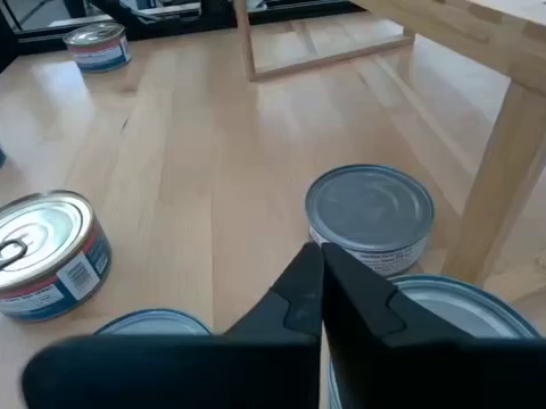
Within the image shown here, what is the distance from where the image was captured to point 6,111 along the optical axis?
0.489 m

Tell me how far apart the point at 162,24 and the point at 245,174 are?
439 millimetres

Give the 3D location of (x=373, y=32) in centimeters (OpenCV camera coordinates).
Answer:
(15.7, -26.9, 57.0)

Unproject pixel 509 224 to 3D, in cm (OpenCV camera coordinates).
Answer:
(10.4, 0.9, 15.9)

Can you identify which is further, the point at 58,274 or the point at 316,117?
the point at 316,117

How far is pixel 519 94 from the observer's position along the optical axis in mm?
128

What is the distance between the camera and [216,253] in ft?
0.920

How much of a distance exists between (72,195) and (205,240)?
0.334ft

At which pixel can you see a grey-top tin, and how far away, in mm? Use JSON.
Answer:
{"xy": [371, 216], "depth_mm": 251}

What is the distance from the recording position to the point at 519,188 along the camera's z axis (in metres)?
0.141

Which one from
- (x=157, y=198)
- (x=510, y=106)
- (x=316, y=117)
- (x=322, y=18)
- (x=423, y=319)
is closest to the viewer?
(x=423, y=319)

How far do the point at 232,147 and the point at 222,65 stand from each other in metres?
0.211

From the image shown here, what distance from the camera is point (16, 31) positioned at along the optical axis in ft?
2.158

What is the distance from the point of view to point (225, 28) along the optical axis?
0.651 meters

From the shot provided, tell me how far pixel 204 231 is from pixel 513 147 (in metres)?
0.222

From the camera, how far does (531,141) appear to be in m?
0.128

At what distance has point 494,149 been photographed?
0.147 m

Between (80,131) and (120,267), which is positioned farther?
(80,131)
